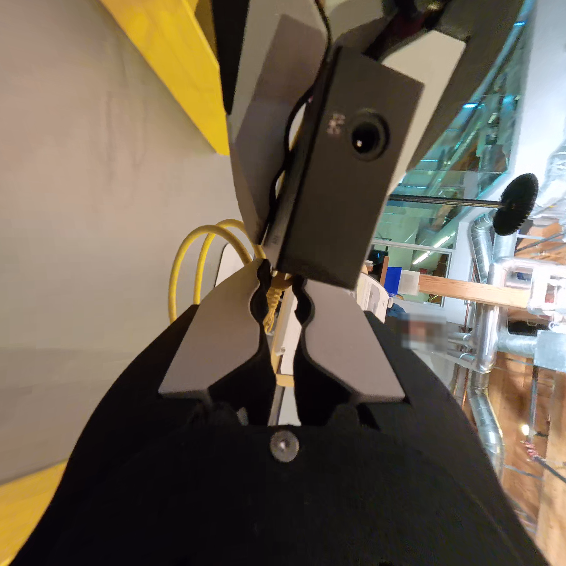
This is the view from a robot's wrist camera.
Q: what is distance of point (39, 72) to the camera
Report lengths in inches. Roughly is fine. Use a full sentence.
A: From the lens, point (39, 72) is about 8 in away.
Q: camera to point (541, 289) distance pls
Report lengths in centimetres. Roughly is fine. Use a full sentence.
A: Looking through the camera, point (541, 289) is about 218 cm away.
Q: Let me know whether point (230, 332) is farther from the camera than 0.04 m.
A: yes
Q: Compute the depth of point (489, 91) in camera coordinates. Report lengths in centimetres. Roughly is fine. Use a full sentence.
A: From the lens, point (489, 91) is about 414 cm away.
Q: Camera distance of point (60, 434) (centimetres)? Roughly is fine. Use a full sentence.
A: Seen from the camera, point (60, 434) lies at a depth of 27 cm.
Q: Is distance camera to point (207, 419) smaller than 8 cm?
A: yes
